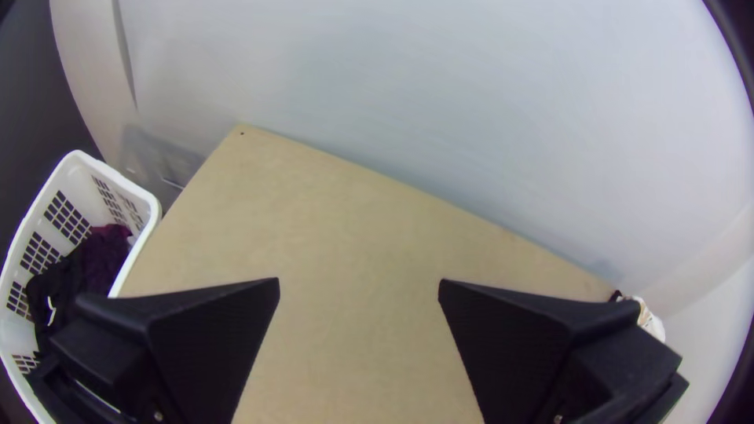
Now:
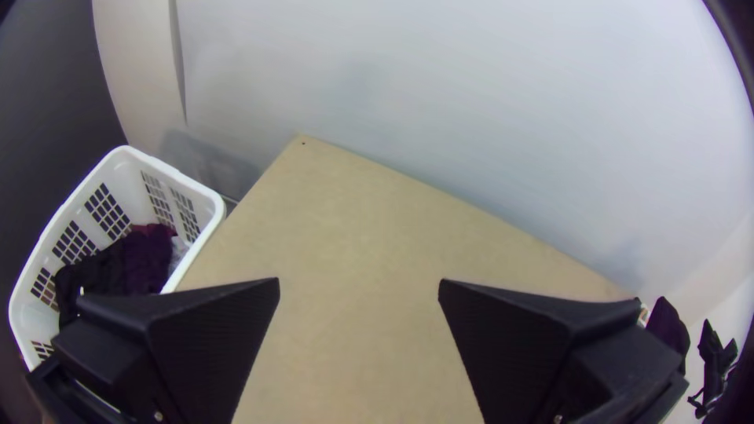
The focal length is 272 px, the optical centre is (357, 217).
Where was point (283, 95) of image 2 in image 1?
[220, 82]
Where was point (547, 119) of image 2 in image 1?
[518, 97]
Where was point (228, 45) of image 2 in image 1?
[165, 35]
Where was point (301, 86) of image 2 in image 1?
[236, 72]
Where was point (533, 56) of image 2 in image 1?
[498, 22]
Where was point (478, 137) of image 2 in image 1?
[434, 118]
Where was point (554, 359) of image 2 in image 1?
on the gripper
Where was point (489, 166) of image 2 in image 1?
[449, 150]
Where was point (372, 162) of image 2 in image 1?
[317, 148]
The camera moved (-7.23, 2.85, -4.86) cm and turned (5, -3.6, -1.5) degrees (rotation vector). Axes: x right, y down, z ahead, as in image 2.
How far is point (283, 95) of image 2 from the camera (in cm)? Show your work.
Same point in image 1: (220, 82)
Lens distortion: too large to triangulate
Depth by eye ~ 50.2 cm
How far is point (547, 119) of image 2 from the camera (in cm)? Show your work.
Same point in image 1: (518, 97)
Lens distortion: too large to triangulate
Depth by eye ~ 37.0 cm
